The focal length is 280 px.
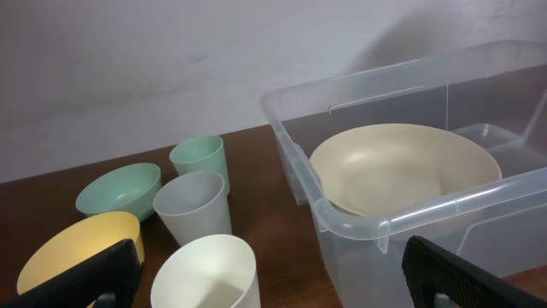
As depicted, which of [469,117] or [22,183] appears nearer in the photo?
[469,117]

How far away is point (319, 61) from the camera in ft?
1.948

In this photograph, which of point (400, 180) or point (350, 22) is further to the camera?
point (350, 22)

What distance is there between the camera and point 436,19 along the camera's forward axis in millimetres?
593

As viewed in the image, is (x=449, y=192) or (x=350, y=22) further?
(x=350, y=22)

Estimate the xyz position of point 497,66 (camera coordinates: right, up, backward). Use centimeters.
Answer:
(33.4, 13.3, -41.1)

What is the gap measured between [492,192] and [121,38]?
1.957ft

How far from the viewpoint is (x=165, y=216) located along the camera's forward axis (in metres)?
0.271

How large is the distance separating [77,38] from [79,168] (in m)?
0.268

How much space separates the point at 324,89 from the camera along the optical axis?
38.9 cm

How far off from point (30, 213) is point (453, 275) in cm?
62.2

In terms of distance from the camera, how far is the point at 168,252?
343 mm

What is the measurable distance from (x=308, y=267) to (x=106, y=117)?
1.694 ft

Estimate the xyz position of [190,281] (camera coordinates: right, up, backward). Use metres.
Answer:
(-0.073, -0.110, -0.239)

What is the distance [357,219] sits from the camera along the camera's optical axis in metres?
0.158

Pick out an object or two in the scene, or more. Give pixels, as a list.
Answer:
- grey cup (194, 205)

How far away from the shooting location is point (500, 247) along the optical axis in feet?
0.708

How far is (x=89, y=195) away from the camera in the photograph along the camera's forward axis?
0.404 metres
